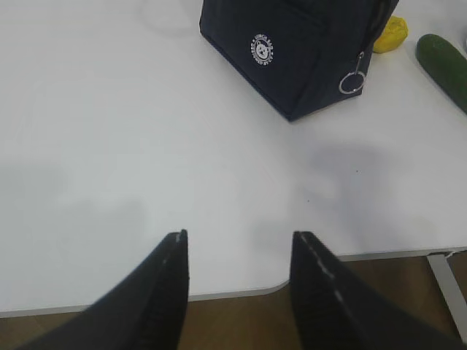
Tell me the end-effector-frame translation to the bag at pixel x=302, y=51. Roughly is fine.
Right by 64mm, up by 48mm and forward by 271mm.
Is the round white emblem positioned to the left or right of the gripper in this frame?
Right.
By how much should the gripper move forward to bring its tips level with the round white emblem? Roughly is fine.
~312mm.
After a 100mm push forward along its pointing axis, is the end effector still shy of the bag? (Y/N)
Y.
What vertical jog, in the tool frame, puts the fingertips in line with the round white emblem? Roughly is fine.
Up by 51mm.
